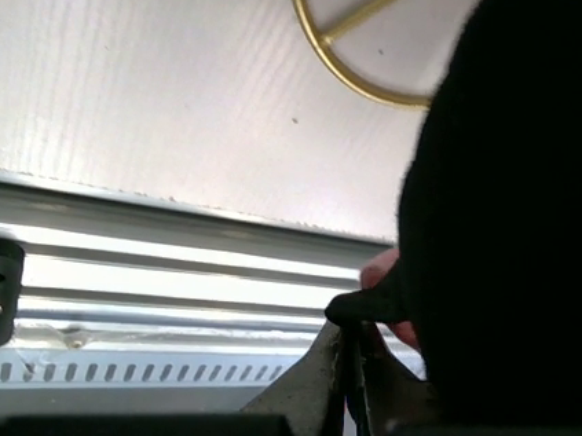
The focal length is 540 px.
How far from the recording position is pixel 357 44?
0.216 m

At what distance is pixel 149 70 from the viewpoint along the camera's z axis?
8.09 inches

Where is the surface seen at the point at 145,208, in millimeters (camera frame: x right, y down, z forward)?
(-67, -4, 257)

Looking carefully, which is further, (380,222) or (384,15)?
(380,222)

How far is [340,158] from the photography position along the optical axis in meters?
0.253

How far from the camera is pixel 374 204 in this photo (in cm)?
28.0

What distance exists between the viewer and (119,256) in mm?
265

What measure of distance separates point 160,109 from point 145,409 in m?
0.237

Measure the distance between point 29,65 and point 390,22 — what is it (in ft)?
0.429

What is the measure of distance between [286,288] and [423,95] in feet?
0.438

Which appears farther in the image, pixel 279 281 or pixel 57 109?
pixel 279 281

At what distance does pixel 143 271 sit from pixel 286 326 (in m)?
0.102

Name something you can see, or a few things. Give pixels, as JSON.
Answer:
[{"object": "gold wire stand", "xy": [329, 62]}]

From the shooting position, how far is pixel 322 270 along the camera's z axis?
1.004 ft

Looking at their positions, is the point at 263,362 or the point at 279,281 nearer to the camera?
the point at 279,281

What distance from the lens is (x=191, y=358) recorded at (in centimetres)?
33.7

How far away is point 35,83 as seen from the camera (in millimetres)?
200

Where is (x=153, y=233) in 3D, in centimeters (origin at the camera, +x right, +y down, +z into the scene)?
(-6.4, 0.7, 26.2)
